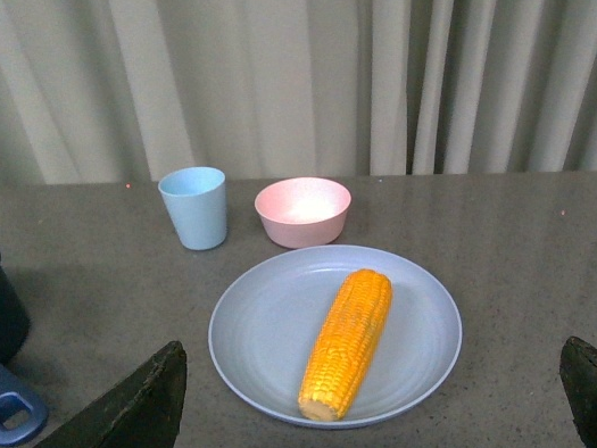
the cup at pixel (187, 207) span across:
6cm.
